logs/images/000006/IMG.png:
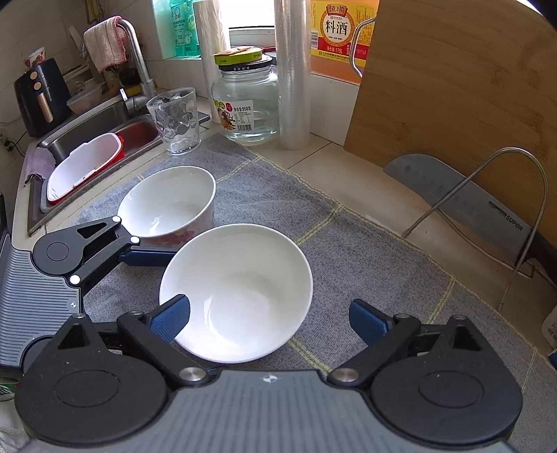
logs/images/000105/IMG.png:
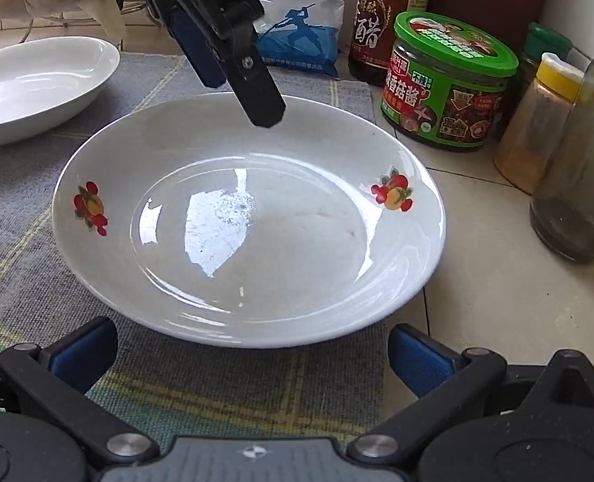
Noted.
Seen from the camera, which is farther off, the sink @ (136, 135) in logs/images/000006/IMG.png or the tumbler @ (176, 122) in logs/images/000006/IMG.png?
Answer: sink
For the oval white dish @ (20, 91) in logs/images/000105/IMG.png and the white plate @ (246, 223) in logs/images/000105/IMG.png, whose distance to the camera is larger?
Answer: oval white dish
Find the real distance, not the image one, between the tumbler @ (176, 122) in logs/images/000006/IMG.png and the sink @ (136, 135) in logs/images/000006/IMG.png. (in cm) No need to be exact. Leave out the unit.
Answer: 26
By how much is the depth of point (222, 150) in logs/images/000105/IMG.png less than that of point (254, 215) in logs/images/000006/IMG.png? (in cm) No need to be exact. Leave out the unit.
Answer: 6
